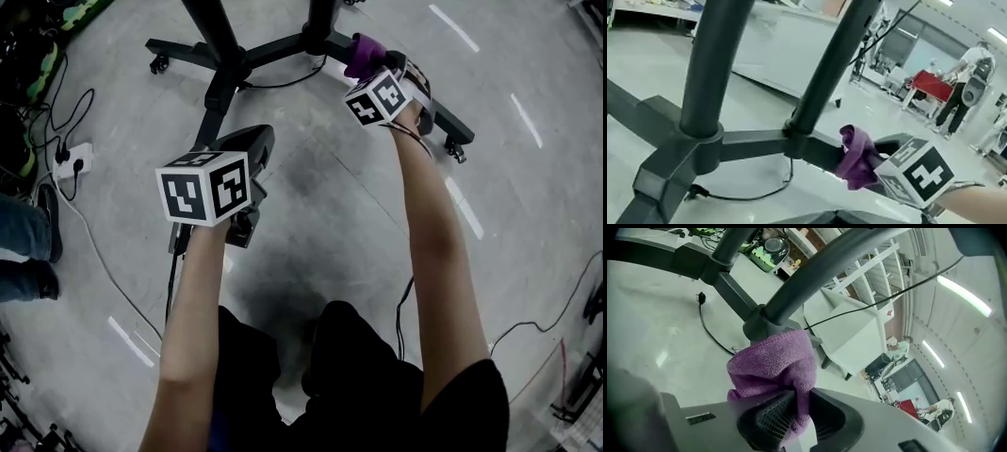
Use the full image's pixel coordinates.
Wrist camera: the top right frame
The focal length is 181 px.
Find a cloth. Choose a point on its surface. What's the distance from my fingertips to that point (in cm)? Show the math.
Where the fingertips would meet: at (843, 206), depth ≈ 11.0 cm
Cloth: at (858, 155), depth ≈ 35.0 cm
Ahead = object depth - fingertip depth = 35.0 - 11.0 = 24.0 cm
Right of the fingertips ≈ 4.5 cm
Down from the fingertips ≈ 0.9 cm
Distance = sqrt(ahead^2 + right^2 + down^2) = sqrt(24.0^2 + 4.5^2 + 0.9^2) = 24.4 cm
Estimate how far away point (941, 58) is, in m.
5.028
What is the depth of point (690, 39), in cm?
103.5
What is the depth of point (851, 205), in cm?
43.7
